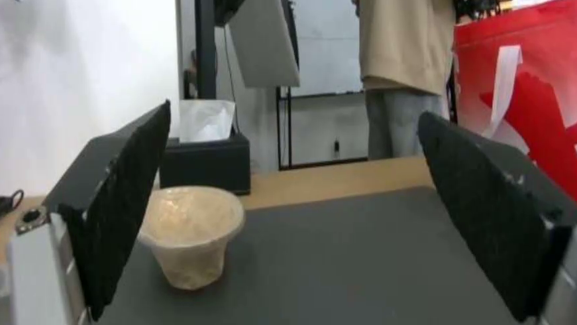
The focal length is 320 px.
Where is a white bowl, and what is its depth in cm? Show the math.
Position in the image: (190, 223)
Edges: (173, 285), (204, 187)
Span in the image = sqrt((204 - 173)**2 + (285 - 187)**2) = 103 px
Real span ~ 15.0 cm
Distance = focal length * real span / span in the image = 320 * 15.0 / 103 = 46.6 cm
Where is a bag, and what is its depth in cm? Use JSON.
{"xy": [521, 59], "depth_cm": 48.1}
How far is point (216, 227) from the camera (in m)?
0.473
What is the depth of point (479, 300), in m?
0.381
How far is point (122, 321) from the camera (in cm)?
36.5
